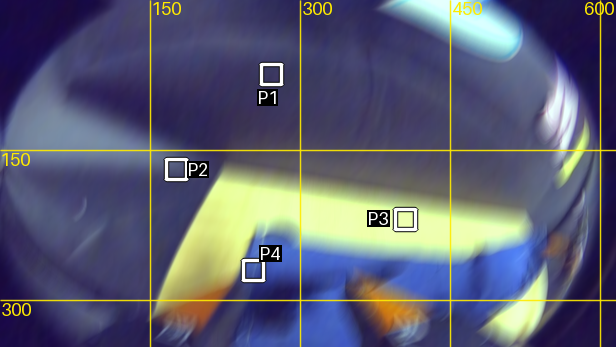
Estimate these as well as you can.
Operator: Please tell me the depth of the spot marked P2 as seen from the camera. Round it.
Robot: 32 cm
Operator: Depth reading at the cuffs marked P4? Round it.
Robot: 23 cm
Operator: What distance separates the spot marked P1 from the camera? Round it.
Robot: 19 cm
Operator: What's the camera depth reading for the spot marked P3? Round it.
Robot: 37 cm
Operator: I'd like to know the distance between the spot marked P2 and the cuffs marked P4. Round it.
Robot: 25 cm
